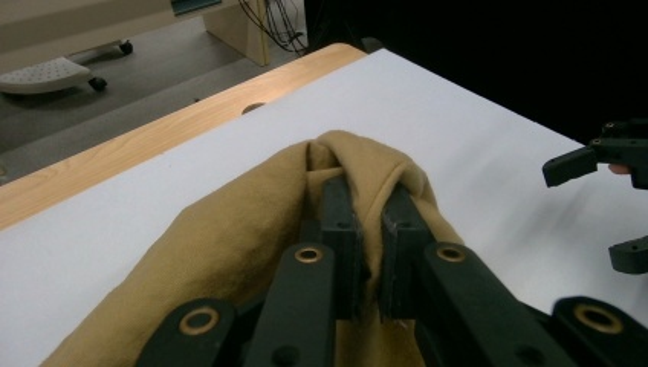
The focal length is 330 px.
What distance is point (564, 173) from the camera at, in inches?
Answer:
11.2 inches.
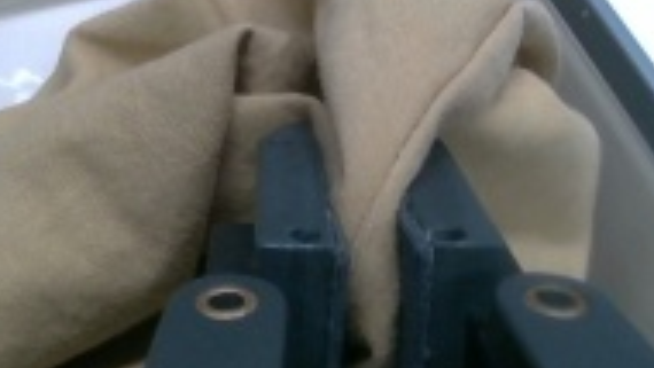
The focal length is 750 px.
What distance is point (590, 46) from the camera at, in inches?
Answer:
7.2 inches.
